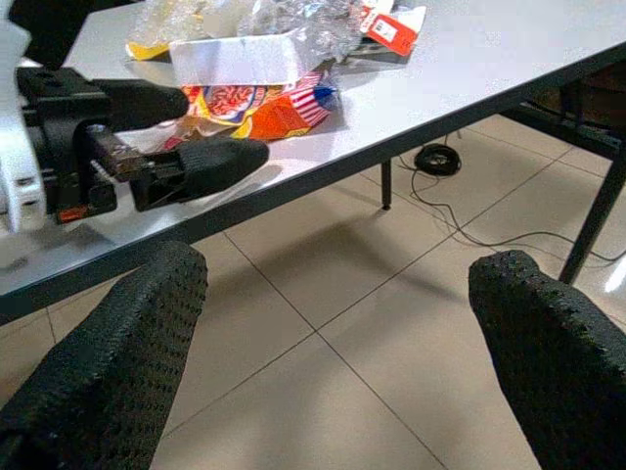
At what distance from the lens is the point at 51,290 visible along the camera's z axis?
187mm

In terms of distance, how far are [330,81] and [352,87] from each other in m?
0.061

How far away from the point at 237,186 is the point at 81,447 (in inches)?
7.02

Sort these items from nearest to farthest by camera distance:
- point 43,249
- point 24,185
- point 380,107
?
point 24,185 → point 43,249 → point 380,107

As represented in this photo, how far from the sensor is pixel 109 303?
7.0 cm

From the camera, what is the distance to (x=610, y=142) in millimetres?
613

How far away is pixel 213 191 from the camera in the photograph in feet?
0.654

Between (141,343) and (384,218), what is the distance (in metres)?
1.176

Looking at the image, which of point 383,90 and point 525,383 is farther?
point 383,90

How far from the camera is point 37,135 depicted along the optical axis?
15.6cm

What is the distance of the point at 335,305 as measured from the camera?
1.003 metres

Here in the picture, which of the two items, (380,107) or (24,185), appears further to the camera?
(380,107)

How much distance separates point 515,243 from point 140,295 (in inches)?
46.60

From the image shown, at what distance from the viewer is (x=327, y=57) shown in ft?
0.941

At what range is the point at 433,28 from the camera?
0.397 metres

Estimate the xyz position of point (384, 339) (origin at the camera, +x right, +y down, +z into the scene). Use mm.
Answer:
(170, 257, 921)

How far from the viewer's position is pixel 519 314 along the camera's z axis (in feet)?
0.257

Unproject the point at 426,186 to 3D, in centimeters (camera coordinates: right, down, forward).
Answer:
(38.1, -14.2, 130.9)

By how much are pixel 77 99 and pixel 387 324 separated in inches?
34.70

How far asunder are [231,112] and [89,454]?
0.243 meters

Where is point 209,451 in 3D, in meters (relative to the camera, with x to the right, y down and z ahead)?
(-0.204, 0.445, 0.786)

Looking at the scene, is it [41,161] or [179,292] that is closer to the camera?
[179,292]

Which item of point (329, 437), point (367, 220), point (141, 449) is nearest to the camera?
point (141, 449)
